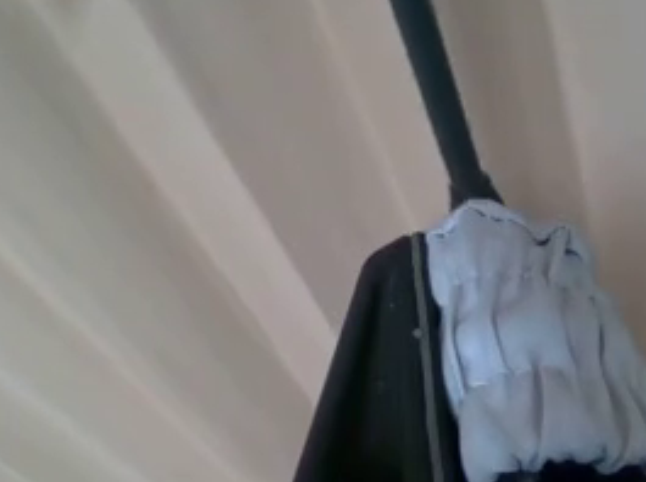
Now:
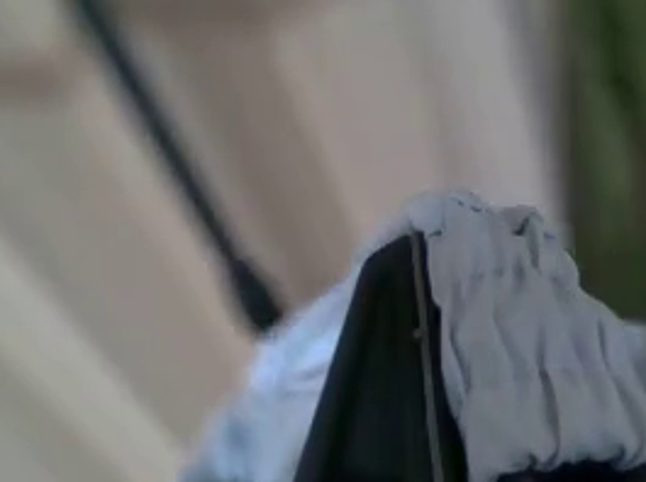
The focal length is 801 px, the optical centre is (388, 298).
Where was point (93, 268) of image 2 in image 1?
[291, 156]
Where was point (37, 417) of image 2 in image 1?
[211, 300]
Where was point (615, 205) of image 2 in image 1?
out of view
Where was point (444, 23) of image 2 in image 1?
out of view
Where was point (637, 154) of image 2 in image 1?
out of view
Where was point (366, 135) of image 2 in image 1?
[620, 35]
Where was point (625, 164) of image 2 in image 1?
out of view
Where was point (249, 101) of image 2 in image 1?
out of view
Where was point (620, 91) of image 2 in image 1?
out of view
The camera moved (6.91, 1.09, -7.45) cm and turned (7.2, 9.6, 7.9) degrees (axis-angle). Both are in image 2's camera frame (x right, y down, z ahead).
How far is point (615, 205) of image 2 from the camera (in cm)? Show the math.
In image 1: out of view, so can't triangulate
Depth ~ 74.7 cm
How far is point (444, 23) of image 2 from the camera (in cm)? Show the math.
In image 1: out of view, so can't triangulate
Depth ~ 57.5 cm
